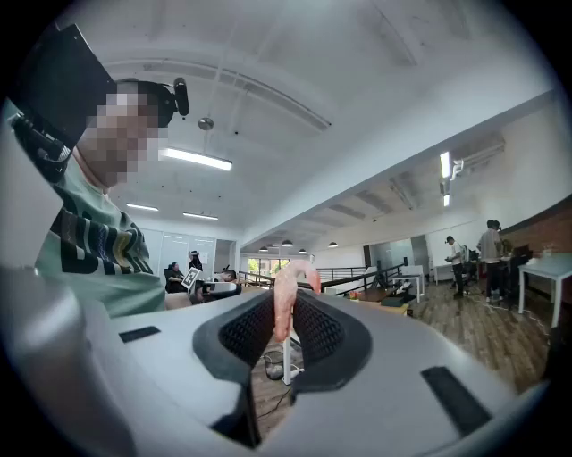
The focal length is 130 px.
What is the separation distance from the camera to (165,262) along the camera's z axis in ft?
13.543

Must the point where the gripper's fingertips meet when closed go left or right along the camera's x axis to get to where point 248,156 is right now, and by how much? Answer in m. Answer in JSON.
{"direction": "left", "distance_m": 0.921}

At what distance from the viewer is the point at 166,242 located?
432.0 centimetres

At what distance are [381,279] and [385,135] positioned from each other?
2630 mm

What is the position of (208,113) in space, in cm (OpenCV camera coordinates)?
(-138.5, -198.6, 177.2)

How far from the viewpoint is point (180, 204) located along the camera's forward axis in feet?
15.950

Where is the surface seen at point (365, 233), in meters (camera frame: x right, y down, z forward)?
(4.544, 0.452, 7.197)

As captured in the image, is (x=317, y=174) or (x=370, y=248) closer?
(x=317, y=174)

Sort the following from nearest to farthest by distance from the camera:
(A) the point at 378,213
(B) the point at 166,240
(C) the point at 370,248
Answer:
(B) the point at 166,240 < (A) the point at 378,213 < (C) the point at 370,248

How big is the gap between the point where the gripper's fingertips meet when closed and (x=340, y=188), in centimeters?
175.9

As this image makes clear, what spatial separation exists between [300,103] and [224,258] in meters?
6.474

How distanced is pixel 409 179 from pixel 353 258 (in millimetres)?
5603

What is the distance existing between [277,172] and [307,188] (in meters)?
1.575

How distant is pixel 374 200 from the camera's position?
190.34 inches

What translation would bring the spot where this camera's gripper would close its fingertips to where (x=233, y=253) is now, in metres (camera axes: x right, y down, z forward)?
(-2.495, 1.279, 5.911)

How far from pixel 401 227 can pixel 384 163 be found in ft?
21.127

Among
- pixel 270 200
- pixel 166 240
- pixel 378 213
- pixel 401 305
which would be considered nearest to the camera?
pixel 401 305

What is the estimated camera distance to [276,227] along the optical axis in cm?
314.9

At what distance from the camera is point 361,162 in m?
1.393

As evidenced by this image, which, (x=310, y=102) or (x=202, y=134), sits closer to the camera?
(x=310, y=102)

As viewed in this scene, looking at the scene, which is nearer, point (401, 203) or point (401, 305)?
point (401, 305)

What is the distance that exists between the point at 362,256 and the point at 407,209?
358.3 cm

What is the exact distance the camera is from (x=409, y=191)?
3701 mm

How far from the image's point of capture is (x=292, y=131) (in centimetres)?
230.3

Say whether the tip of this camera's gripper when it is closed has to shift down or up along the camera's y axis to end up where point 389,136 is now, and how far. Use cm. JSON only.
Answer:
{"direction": "up", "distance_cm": 102.5}

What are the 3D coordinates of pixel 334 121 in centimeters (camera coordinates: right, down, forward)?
(76.3, -166.5, 177.5)

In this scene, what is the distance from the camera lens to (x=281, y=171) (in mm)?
3250
